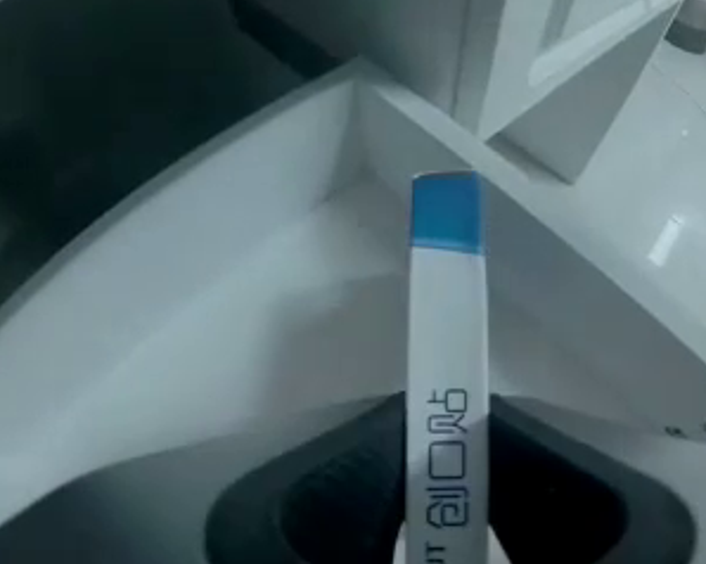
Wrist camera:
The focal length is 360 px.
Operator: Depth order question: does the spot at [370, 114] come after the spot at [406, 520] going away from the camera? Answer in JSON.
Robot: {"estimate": true}
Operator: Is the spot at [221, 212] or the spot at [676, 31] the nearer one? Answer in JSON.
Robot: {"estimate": "spot at [221, 212]"}
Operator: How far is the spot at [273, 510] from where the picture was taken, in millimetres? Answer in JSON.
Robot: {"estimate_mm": 61}
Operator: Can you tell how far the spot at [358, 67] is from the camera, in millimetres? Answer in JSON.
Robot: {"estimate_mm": 172}
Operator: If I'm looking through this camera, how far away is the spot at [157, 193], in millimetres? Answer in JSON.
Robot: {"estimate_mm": 154}
